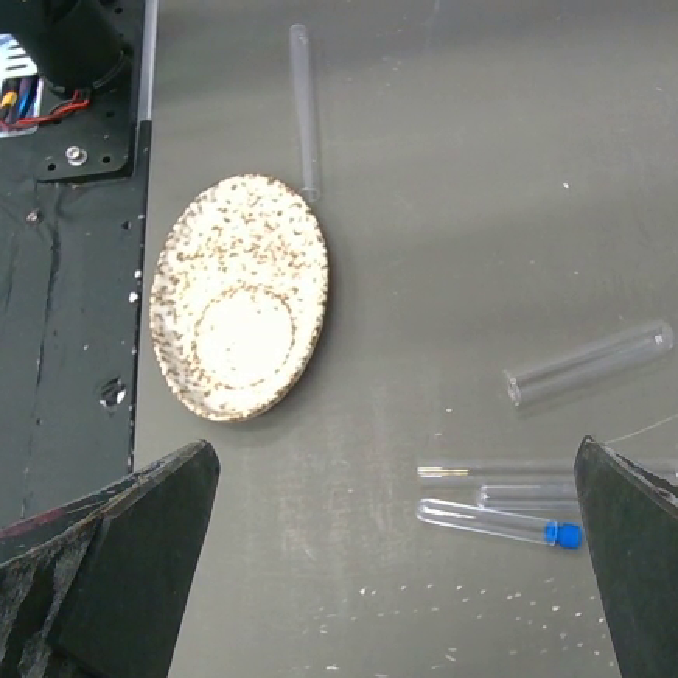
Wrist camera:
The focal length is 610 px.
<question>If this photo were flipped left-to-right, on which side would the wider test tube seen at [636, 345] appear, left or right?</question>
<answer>Left</answer>
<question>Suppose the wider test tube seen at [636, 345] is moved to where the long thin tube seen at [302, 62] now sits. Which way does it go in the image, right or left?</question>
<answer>Left</answer>
